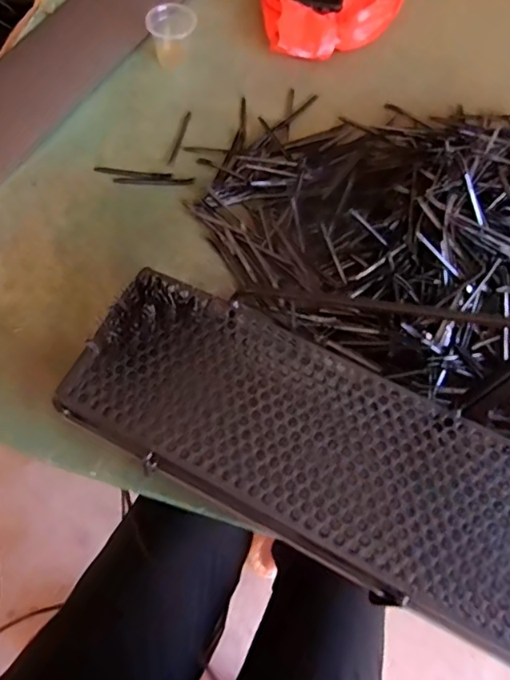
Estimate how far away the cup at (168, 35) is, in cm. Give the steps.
Edges: (171, 3), (171, 67)
Actual size ~ 8.4 cm
Apparent size = 67 - 3 = 64 px
Focal length ~ 540 px
Distance from the camera = focal length * actual size / apparent size = 540 * 8.4 / 64 = 70.9 cm
